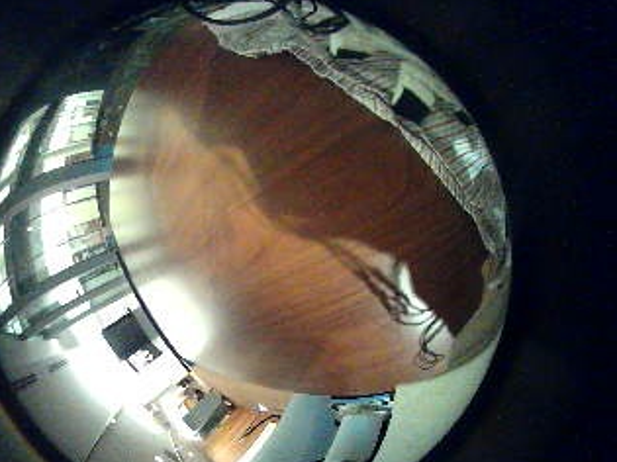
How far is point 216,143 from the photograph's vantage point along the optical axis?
0.08 meters

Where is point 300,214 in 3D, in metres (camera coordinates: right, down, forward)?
(-0.004, -0.009, 0.083)

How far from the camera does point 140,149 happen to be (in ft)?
0.33

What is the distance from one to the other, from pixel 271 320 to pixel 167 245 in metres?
0.15

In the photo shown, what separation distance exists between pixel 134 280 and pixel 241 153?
0.54 metres

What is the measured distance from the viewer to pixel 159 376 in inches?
60.07

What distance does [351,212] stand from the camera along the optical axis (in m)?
0.08

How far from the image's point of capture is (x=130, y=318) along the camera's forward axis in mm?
1286

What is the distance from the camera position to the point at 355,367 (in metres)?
0.09

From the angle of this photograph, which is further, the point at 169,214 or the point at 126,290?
the point at 126,290

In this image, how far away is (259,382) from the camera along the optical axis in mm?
136

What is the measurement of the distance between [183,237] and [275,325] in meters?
0.12

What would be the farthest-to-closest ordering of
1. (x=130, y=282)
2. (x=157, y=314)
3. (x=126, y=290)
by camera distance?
(x=126, y=290) → (x=130, y=282) → (x=157, y=314)

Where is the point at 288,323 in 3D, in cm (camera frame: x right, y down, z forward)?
(-1.1, 7.1, 10.0)

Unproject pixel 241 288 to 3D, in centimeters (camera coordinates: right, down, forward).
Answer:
(-5.2, 4.7, 10.3)

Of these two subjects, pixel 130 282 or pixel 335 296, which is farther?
pixel 130 282

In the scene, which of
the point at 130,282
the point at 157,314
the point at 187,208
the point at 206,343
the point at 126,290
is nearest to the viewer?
the point at 187,208

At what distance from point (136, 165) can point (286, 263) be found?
0.856ft

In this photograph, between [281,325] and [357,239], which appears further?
[281,325]

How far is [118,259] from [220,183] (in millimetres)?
904

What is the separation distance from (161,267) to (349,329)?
246 millimetres

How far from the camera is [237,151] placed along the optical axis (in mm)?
82

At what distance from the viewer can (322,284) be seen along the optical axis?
8.8 centimetres
